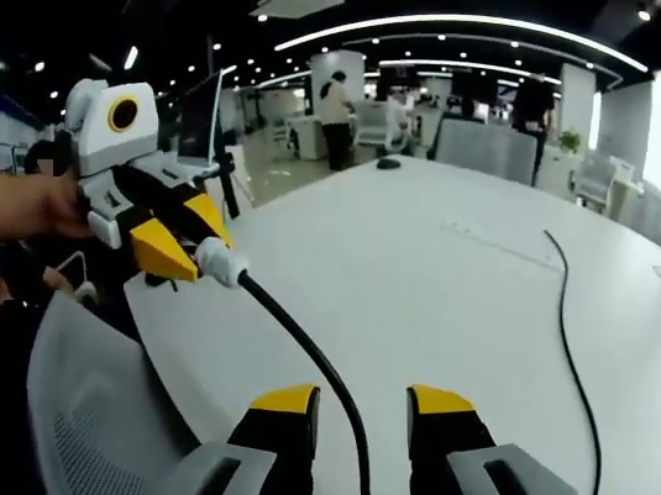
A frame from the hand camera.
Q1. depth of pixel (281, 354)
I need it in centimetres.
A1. About 29.9 centimetres from the camera.

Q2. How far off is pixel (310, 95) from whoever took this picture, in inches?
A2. 199.3 inches or so.

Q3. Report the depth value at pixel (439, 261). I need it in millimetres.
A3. 438 millimetres.

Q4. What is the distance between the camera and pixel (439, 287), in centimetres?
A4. It's about 38.1 centimetres away.

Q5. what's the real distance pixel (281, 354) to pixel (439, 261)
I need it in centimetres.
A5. About 31.1 centimetres.

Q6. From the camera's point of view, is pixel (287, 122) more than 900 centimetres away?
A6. no

